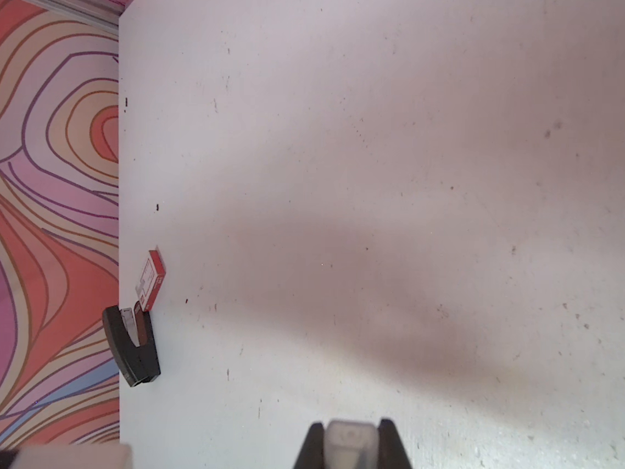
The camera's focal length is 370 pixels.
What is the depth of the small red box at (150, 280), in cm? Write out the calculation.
Real size ≈ 6.9 cm
Edge pixels: (141, 306), (159, 256)
Size in the image = √((159 - 141)² + (306 - 256)²) = 53 px
Depth = focal length × real size / size in the image = 370 × 6.9 / 53 = 48.2 cm
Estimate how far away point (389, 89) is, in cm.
24.5
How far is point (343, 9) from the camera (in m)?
0.27
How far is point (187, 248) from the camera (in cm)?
42.9
